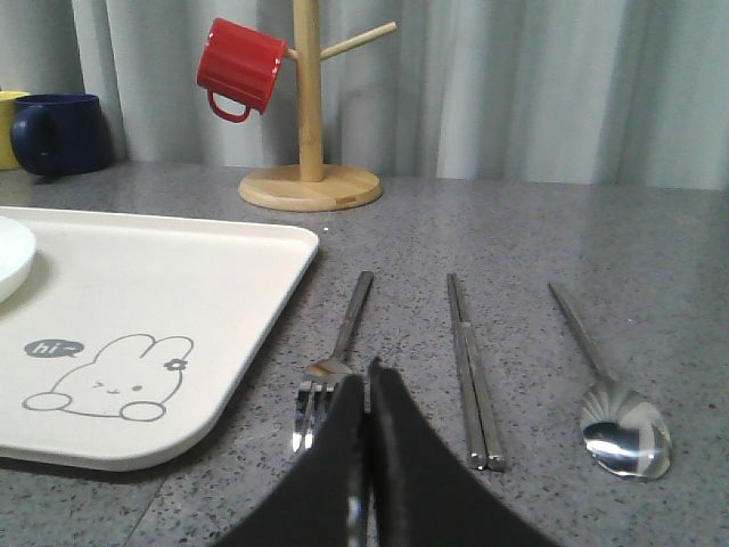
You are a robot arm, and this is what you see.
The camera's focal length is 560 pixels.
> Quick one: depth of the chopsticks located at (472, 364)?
About 11.6 inches from the camera.
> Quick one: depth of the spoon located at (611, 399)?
About 10.4 inches from the camera.
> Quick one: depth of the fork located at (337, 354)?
About 11.8 inches from the camera.
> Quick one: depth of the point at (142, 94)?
About 26.6 inches from the camera.
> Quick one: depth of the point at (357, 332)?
About 13.0 inches from the camera.
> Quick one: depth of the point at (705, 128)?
About 23.7 inches from the camera.
